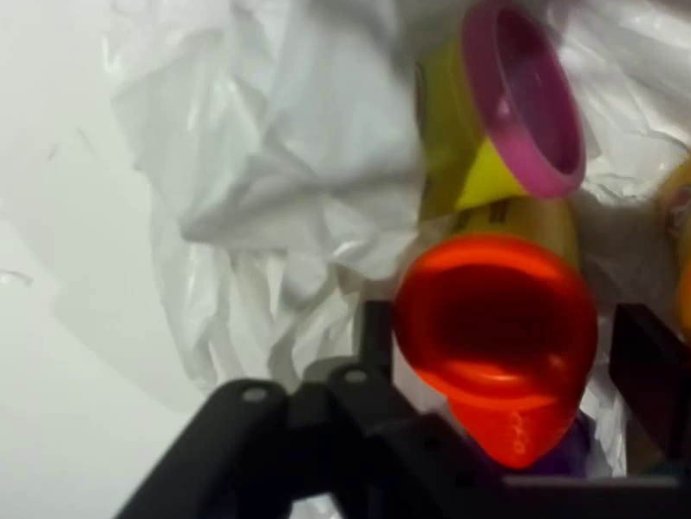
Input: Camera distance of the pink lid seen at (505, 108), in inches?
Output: 5.2 in
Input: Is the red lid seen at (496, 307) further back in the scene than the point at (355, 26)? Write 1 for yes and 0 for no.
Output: 1
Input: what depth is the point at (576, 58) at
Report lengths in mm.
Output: 163 mm
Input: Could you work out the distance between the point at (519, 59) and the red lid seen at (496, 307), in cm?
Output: 6.0 cm
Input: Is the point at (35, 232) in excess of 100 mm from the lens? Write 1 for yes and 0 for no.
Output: 1
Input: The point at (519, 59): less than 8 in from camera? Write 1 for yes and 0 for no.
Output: 1
